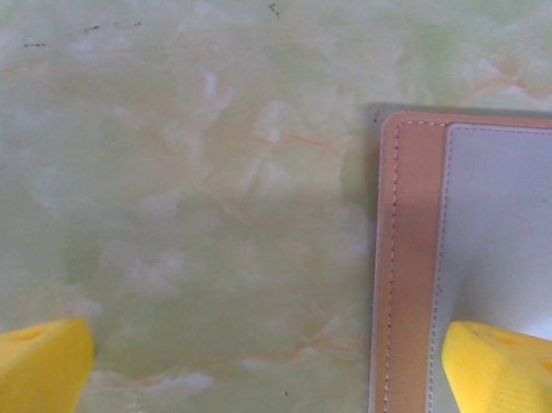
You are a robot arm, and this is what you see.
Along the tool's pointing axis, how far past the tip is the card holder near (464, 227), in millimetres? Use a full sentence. Ignoring sideways offset, the card holder near (464, 227) is ahead of the fingertips along the tool axis by 15 millimeters.
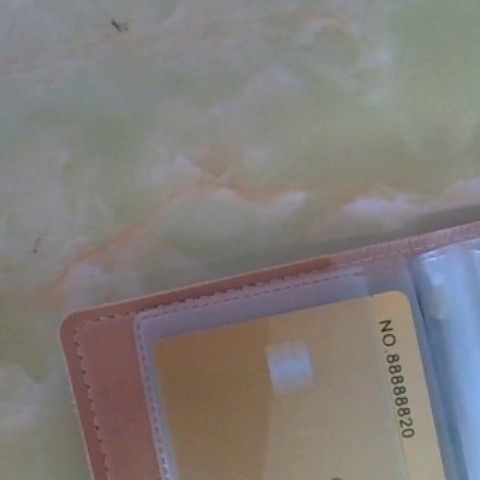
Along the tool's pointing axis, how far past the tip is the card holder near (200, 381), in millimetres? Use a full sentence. Ignoring sideways offset, the card holder near (200, 381) is ahead of the fingertips along the tool axis by 28 millimeters.
